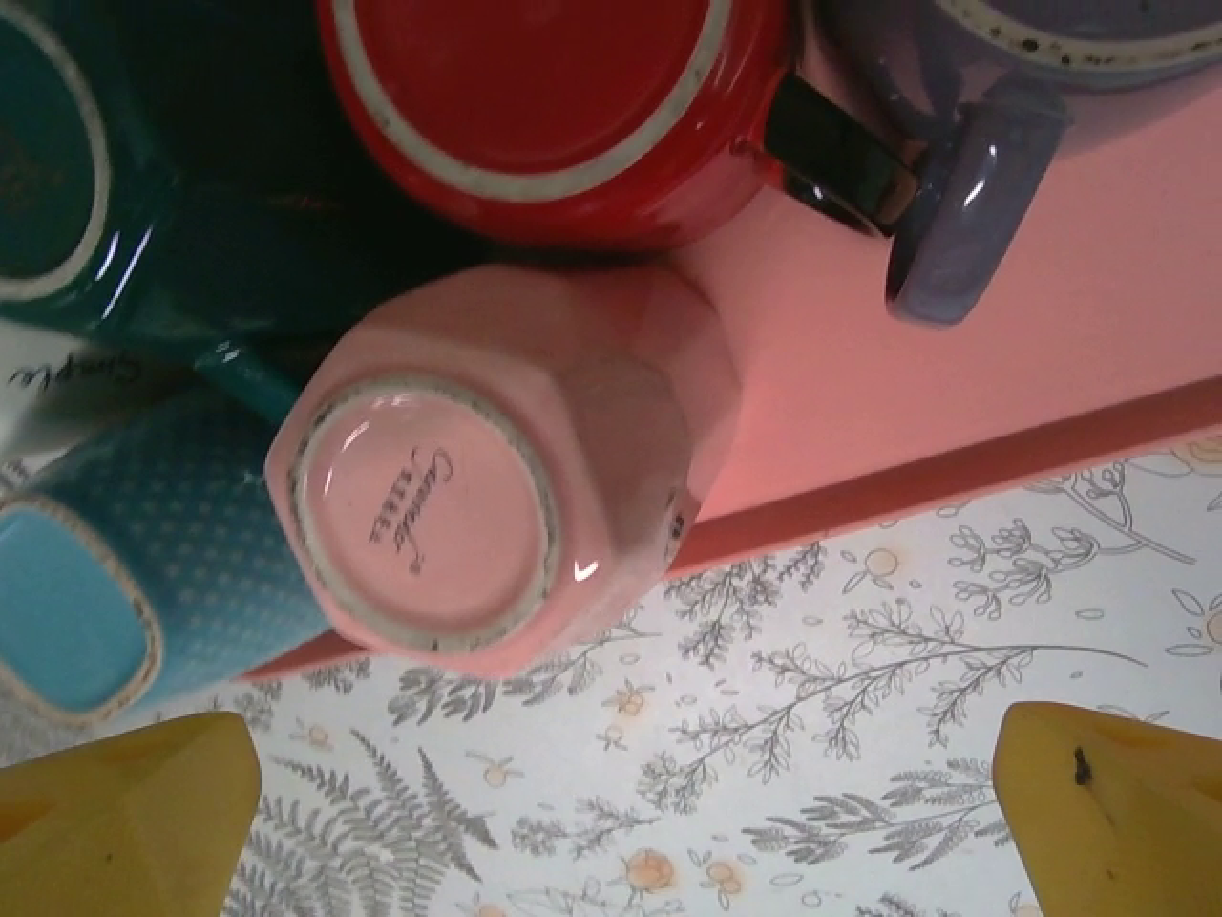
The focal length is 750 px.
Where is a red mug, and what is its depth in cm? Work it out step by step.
Position in the image: (556, 86)
Edge pixels: (356, 125), (860, 125)
Apparent size = 860 − 356 = 504 px
True size ≈ 9.0 cm
Distance from the camera = focal length × true size / apparent size = 750 × 9.0 / 504 = 13.4 cm
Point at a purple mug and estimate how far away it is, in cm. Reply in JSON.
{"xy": [974, 172], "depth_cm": 13.3}
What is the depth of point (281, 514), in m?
0.13
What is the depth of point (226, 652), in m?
0.17
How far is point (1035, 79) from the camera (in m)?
0.12
